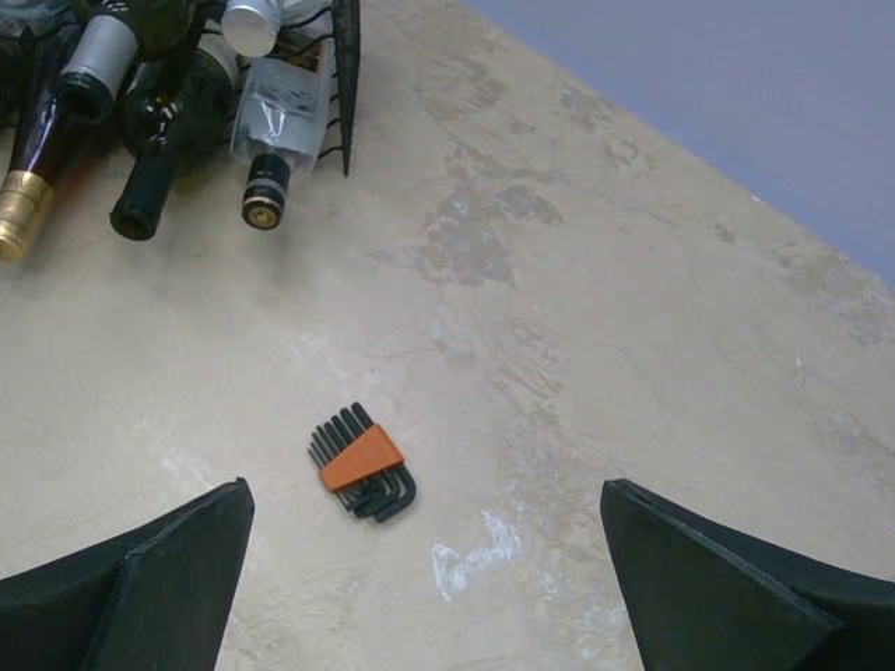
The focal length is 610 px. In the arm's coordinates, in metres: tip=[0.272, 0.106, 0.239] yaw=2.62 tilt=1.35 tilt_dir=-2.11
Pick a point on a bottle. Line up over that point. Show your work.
Bottle: at (175, 111)
Going straight down, the gripper lands at: (390, 649)
Error right in the image ≈ -0.179 m
Error up in the image ≈ 0.353 m
Image right, in the arm's axes = (cos(yaw), sin(yaw)) = (cos(2.62), sin(2.62)) = (-0.867, 0.498)
Image up, in the arm's axes = (-sin(yaw), cos(yaw)) = (-0.498, -0.867)
Move = error right × image right + error up × image up = -0.179 × (-0.867, 0.498) + 0.353 × (-0.498, -0.867) = (-0.021, -0.395) m
New position = tip + move = (0.272, 0.106) + (-0.021, -0.395) = (0.251, -0.289) m
Distance to move = √((-0.021)² + (-0.395)²) = 0.396 m
Lined up before the move (within 0.02 m)? 0.396 ≥ 0.02, so no
